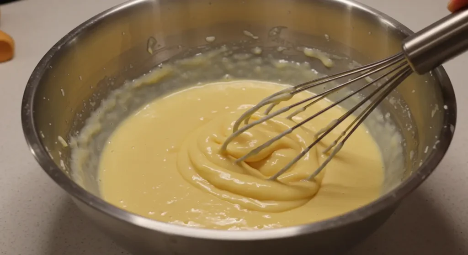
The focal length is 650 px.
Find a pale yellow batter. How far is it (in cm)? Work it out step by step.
Pixel: (223, 188)
Edge pixels: (101, 155), (382, 172)
Apparent size = √((382 − 101)² + (172 − 155)²) = 282 px
Real size ≈ 16.5 cm
Depth = focal length × real size ÷ apparent size = 650 × 16.5 ÷ 282 = 38.0 cm
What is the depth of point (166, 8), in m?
0.412
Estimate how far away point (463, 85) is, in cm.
43.7
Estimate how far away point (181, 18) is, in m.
0.422
